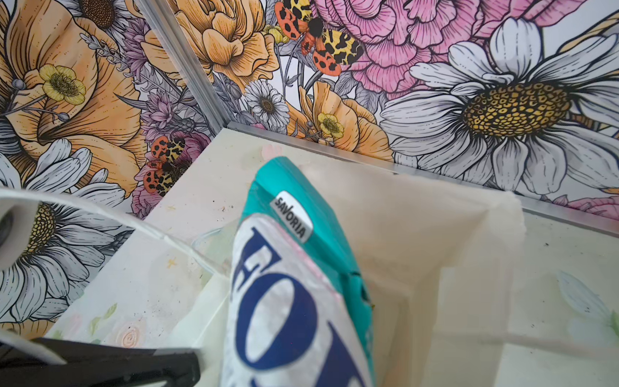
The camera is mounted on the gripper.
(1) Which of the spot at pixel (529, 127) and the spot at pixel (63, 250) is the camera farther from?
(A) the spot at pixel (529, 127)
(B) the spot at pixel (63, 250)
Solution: B
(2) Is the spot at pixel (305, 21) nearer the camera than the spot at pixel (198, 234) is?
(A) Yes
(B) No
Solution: A
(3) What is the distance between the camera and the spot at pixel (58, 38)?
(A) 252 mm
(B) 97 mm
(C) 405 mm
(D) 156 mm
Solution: C
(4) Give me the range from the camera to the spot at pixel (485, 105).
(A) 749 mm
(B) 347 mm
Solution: B
